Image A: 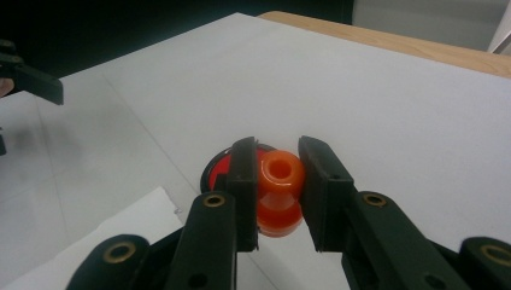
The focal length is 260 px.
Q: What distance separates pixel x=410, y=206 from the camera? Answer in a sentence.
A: As far as I can tell, pixel x=410, y=206 is 17.0 cm from the camera.
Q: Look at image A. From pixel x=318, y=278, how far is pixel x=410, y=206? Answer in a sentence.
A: The vector from pixel x=318, y=278 to pixel x=410, y=206 has a length of 7.8 cm.
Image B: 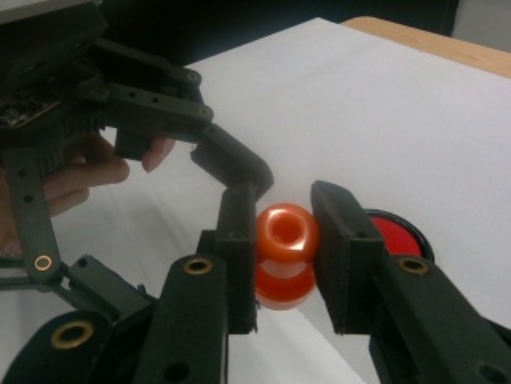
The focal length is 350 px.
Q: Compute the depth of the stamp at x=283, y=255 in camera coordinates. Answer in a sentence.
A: From the viewpoint of this photo, the stamp at x=283, y=255 is 8.9 cm away.
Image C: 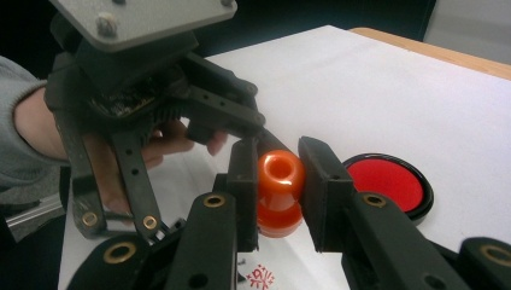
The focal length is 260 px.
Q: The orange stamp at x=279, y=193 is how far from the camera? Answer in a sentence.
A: The scene depth at the orange stamp at x=279, y=193 is 8.3 cm.
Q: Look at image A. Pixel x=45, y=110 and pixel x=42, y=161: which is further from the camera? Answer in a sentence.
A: Of pixel x=45, y=110 and pixel x=42, y=161, the one sitting further away is pixel x=45, y=110.
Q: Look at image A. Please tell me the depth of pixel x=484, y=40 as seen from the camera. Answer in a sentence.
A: Along the camera's viewing axis, pixel x=484, y=40 is 124.9 cm out.
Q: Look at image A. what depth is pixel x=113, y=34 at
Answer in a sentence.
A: The depth of pixel x=113, y=34 is 46.1 cm.
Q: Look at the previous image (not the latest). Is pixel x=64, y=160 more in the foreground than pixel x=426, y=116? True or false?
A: true
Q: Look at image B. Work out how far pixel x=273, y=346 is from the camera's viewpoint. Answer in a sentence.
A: From the lens, pixel x=273, y=346 is about 18.8 cm away.
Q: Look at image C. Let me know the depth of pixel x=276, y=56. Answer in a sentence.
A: The camera is separated from pixel x=276, y=56 by 45.1 cm.
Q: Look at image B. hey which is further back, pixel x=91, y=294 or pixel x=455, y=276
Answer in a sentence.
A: Between pixel x=91, y=294 and pixel x=455, y=276, the object deeper in the scene is pixel x=455, y=276.
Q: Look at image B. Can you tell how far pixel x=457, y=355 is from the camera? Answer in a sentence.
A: The depth of pixel x=457, y=355 is 4.7 cm.
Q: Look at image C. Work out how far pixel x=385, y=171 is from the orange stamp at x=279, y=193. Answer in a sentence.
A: The orange stamp at x=279, y=193 lies at a distance from pixel x=385, y=171 of about 15.9 cm.
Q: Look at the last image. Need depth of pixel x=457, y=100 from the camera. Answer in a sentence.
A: Pixel x=457, y=100 sits 29.7 cm from the camera.
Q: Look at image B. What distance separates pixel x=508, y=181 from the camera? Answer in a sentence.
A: Seen from the camera, pixel x=508, y=181 lies at a depth of 25.1 cm.
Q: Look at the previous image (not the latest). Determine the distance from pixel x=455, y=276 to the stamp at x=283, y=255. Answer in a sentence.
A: The segment joining pixel x=455, y=276 and the stamp at x=283, y=255 has a length of 16.2 cm.
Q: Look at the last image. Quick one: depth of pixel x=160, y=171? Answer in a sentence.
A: Pixel x=160, y=171 sits 25.4 cm from the camera.
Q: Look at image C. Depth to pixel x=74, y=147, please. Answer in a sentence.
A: Looking through the camera, pixel x=74, y=147 is about 10.8 cm away.
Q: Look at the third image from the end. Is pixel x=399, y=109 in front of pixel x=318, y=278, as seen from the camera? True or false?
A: false
